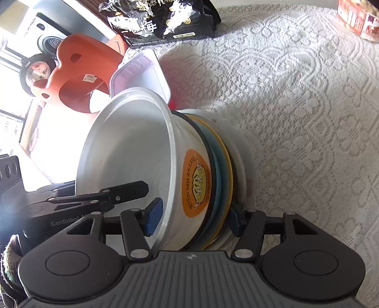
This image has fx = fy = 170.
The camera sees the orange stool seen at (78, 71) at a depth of 16.4 inches.
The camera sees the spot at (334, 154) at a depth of 7.0 inches.
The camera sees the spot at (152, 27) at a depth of 11.1 inches.
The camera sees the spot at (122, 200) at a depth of 6.2 inches.
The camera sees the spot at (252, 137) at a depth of 9.0 inches.
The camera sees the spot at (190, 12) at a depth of 9.2 inches.
